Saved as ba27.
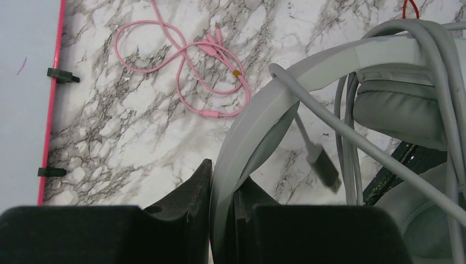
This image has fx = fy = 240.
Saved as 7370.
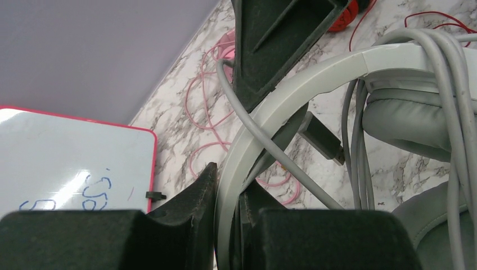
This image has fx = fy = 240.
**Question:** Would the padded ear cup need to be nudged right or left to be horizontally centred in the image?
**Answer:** left

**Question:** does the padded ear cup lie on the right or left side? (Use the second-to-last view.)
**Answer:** right

